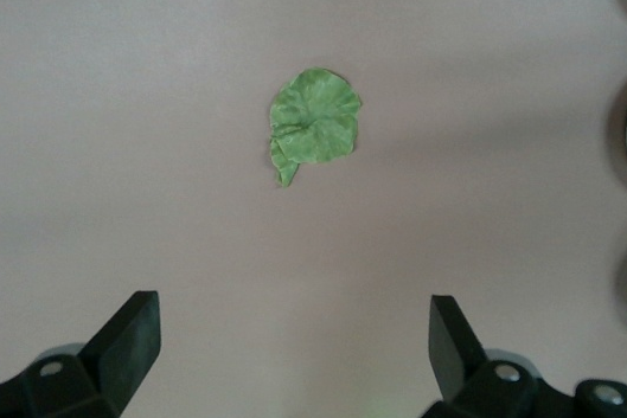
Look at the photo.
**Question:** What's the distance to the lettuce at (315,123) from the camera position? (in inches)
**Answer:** 21.1 inches.

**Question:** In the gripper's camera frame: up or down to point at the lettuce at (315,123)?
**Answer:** Up.

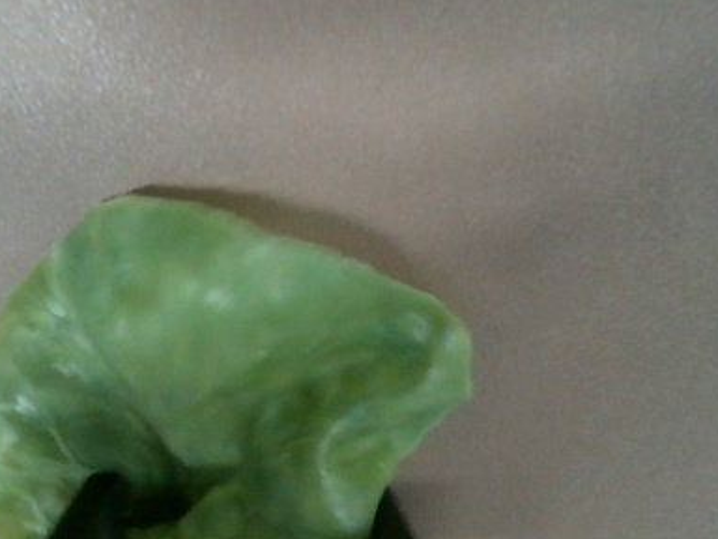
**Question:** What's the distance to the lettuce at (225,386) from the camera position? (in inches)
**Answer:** 4.9 inches.

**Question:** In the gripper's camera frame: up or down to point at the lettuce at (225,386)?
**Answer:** Up.

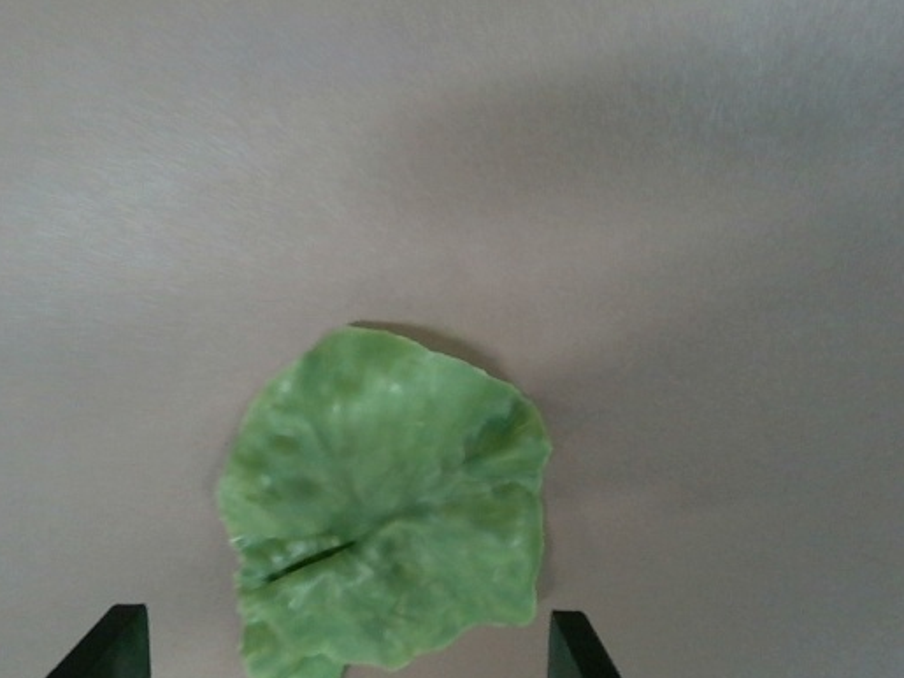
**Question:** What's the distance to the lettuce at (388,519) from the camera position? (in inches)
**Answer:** 8.2 inches.

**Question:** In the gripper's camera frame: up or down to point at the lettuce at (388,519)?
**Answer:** Up.

